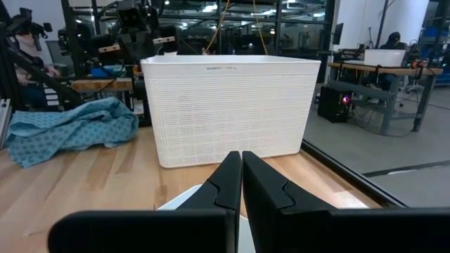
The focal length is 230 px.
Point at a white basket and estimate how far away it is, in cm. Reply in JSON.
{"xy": [230, 100], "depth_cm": 45.1}
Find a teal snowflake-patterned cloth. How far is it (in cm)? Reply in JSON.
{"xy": [100, 123], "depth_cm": 57.2}
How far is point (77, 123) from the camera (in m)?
0.545
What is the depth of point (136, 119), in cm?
63.9
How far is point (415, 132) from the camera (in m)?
3.194
